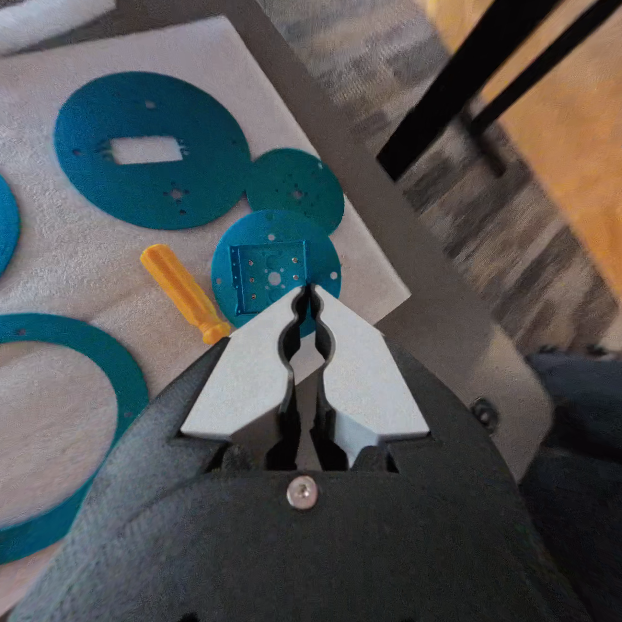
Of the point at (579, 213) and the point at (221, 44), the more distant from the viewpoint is the point at (579, 213).
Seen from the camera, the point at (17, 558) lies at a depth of 124mm.
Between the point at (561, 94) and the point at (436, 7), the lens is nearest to the point at (436, 7).
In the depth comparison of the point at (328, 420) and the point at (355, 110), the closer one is the point at (328, 420).
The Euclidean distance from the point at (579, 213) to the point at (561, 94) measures 838mm.
